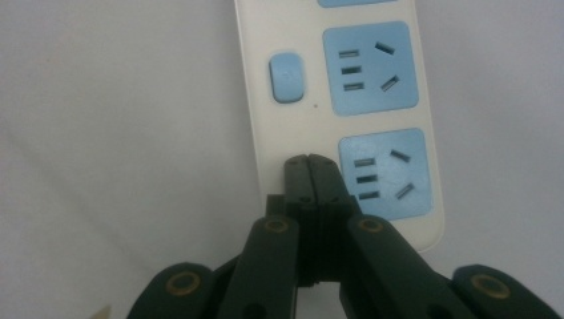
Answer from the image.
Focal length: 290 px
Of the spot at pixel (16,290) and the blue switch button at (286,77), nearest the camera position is the blue switch button at (286,77).
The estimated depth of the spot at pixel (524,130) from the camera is 5.7 inches.
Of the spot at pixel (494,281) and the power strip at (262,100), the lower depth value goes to the spot at pixel (494,281).
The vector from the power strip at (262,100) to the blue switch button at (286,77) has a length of 0.5 inches.
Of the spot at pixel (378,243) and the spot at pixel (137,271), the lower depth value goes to the spot at pixel (378,243).
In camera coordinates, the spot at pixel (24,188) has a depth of 5.1 inches.
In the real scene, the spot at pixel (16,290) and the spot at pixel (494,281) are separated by 7.0 inches, point to point.
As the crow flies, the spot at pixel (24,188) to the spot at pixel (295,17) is 5.5 inches.
